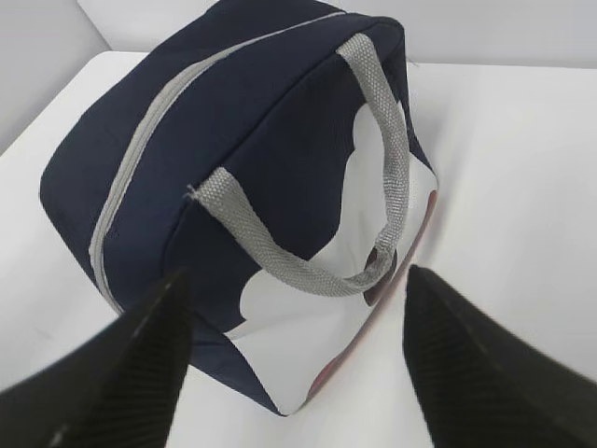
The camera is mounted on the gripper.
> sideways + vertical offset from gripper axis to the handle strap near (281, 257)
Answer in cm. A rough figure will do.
left: 1 cm; down: 5 cm
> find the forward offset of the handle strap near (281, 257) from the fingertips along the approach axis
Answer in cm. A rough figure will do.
11 cm
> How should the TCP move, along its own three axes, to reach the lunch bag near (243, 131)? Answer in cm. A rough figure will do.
left: 2 cm; up: 2 cm; forward: 11 cm
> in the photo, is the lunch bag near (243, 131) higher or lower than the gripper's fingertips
higher
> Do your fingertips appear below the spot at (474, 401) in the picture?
no
